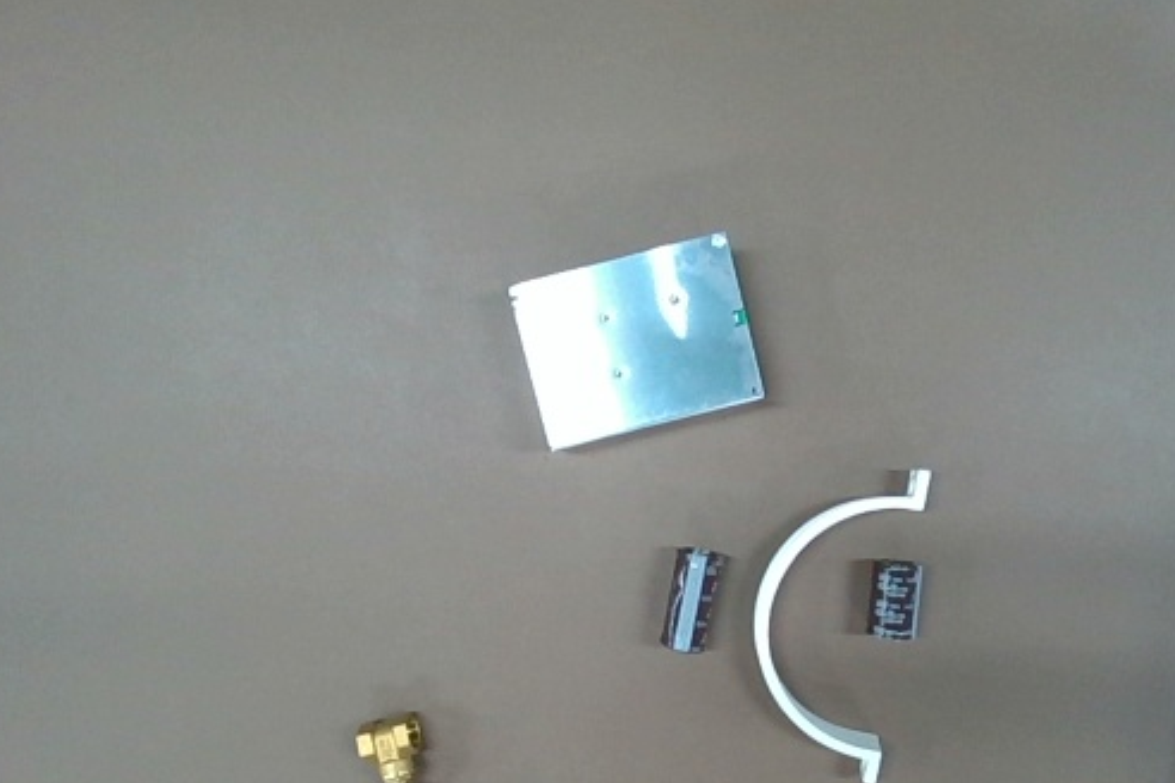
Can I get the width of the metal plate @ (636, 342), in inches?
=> 5.1in
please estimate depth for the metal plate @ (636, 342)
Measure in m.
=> 0.542m
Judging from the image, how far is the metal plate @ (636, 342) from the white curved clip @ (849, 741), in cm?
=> 27.8cm
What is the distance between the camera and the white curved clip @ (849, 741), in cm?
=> 57.9cm
